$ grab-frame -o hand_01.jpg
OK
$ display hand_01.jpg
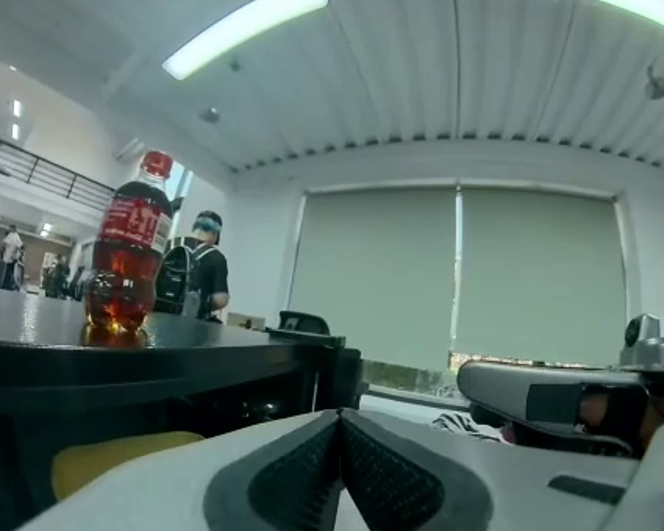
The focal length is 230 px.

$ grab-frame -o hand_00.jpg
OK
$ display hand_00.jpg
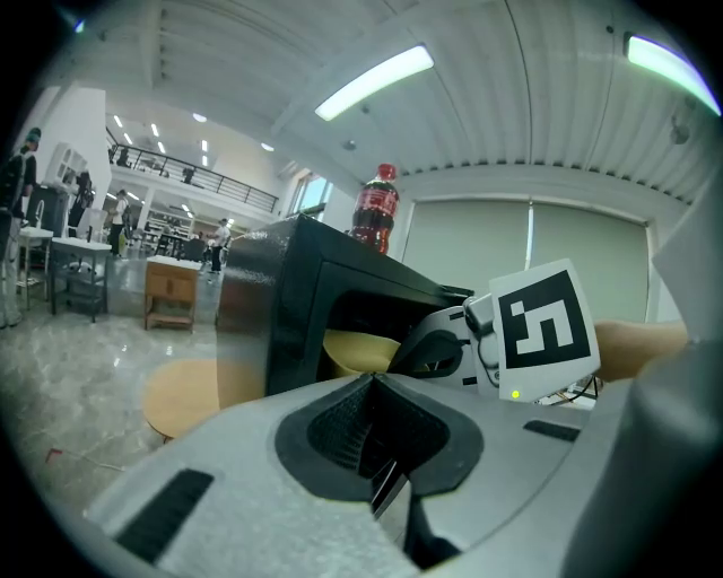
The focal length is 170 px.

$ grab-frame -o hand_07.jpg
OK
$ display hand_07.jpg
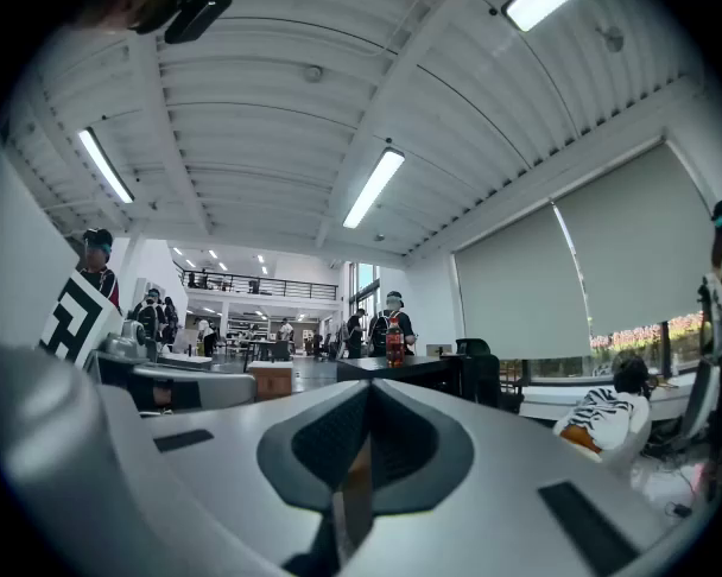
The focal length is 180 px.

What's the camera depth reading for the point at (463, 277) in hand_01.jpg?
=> 1.99 m
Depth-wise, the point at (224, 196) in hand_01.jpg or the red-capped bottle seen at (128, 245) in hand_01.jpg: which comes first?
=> the red-capped bottle seen at (128, 245) in hand_01.jpg
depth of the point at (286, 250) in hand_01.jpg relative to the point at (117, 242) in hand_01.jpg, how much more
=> 2.39 m
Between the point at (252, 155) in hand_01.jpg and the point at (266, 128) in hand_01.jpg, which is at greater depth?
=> the point at (252, 155) in hand_01.jpg
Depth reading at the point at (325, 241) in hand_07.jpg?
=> 3.15 m
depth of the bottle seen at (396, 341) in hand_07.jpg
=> 0.59 m
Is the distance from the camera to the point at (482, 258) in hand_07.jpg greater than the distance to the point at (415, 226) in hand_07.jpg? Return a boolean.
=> false
